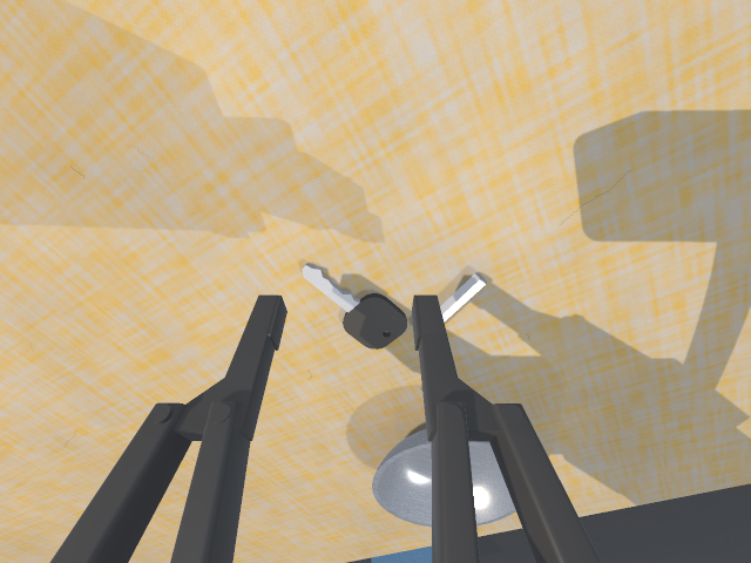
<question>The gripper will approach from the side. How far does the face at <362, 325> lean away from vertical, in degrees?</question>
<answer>90</answer>
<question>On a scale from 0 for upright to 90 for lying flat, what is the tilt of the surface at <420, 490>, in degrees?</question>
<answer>45</answer>
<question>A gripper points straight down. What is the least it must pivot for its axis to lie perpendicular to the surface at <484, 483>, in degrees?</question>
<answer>43</answer>
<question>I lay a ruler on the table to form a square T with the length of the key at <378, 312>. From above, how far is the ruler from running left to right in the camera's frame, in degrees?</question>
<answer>50</answer>
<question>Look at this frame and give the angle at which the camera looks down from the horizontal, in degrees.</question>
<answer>60</answer>
